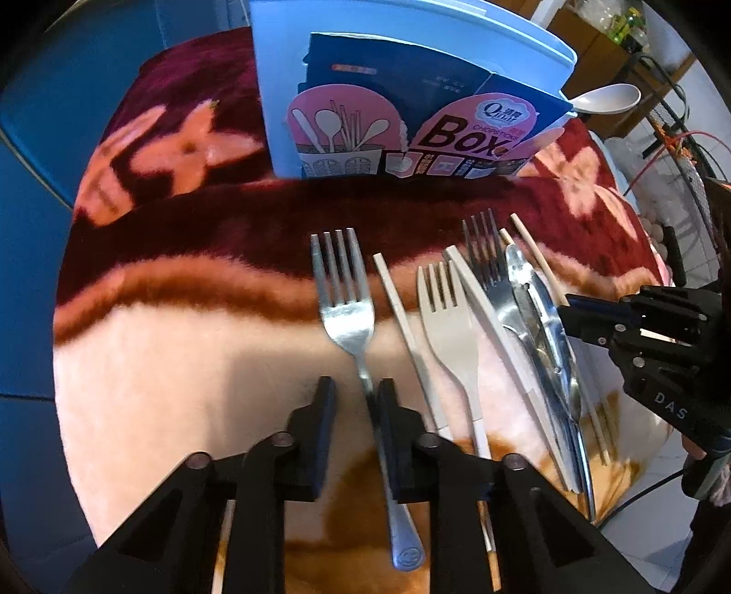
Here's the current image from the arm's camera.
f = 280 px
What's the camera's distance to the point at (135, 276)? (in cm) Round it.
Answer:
12 cm
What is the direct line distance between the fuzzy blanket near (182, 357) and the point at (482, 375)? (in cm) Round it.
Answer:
15 cm
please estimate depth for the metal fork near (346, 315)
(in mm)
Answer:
129 mm
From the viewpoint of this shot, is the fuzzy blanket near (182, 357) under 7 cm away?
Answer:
nope
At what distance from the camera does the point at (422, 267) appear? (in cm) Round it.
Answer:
14 cm
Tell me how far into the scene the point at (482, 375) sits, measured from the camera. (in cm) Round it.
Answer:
13 cm
